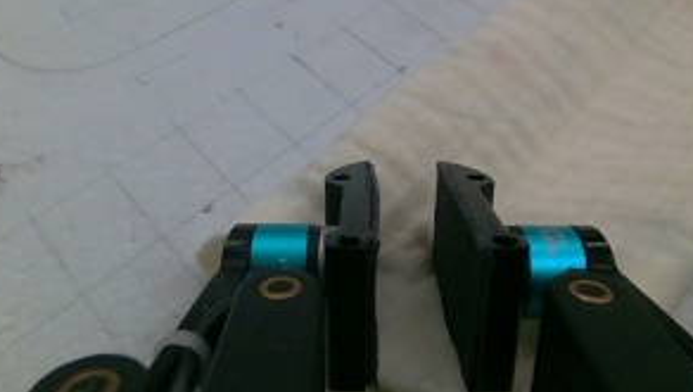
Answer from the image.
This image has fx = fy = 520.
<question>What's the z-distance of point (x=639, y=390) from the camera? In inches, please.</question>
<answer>2.1 in</answer>
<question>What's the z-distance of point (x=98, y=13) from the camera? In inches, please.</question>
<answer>6.2 in</answer>
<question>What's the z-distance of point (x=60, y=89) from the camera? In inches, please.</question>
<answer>5.5 in</answer>
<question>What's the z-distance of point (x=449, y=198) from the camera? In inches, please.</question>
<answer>3.5 in</answer>
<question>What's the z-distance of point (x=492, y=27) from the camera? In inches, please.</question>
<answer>5.6 in</answer>
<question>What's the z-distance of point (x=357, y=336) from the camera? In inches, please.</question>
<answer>3.0 in</answer>
